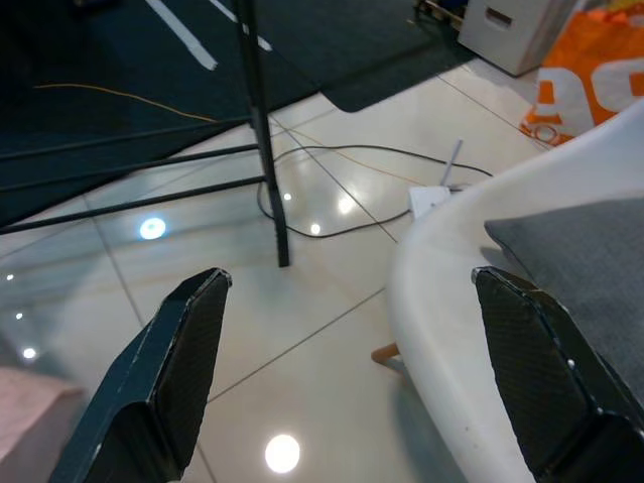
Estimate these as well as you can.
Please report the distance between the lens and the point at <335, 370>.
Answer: 0.811 metres
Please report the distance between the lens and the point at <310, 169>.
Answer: 1.141 metres
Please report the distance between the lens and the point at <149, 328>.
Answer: 0.079 metres
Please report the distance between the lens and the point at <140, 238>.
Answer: 0.991 metres
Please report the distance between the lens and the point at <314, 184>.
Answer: 1.107 metres
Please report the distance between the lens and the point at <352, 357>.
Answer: 0.824 metres
